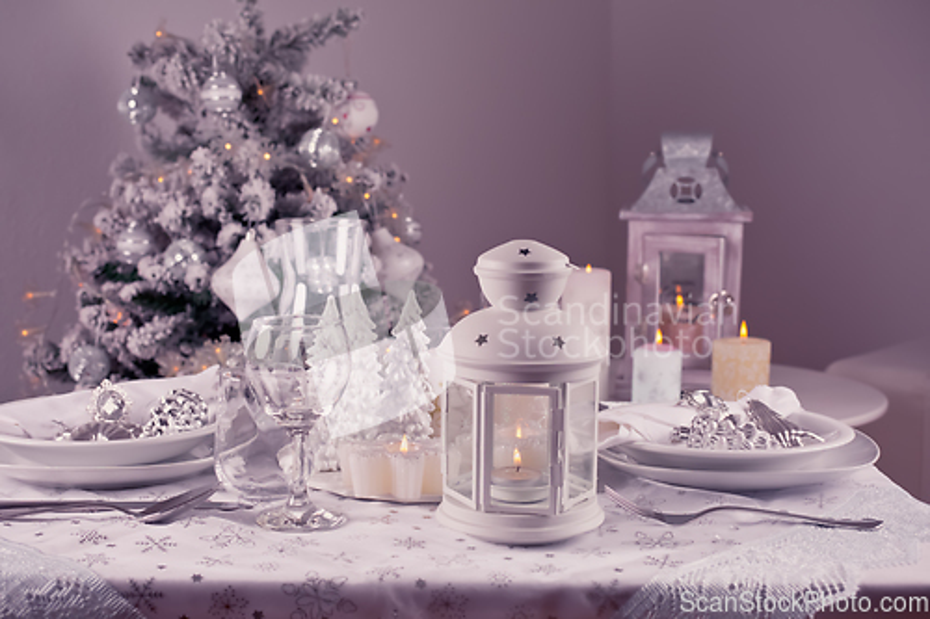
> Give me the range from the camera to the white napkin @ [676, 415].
111 centimetres
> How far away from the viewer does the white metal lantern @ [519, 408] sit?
96 centimetres
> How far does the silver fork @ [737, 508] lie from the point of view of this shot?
98 centimetres
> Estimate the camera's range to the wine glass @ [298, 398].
97 centimetres
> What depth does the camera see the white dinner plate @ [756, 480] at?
101 centimetres
